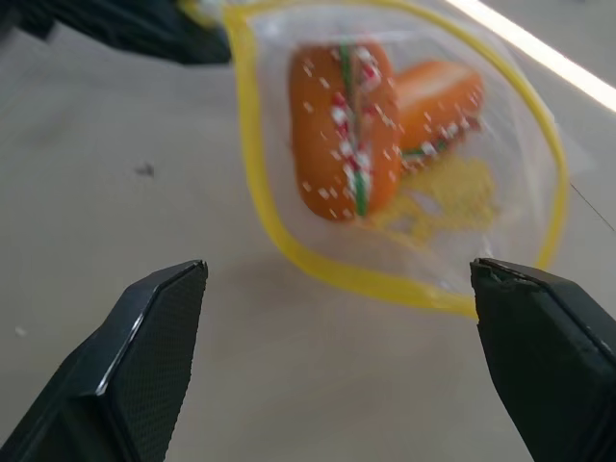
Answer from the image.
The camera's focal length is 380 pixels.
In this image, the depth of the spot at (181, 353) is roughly 0.08 m.
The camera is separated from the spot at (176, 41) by 0.15 m.
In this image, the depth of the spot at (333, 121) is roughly 0.15 m.
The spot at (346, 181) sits 0.15 m from the camera.
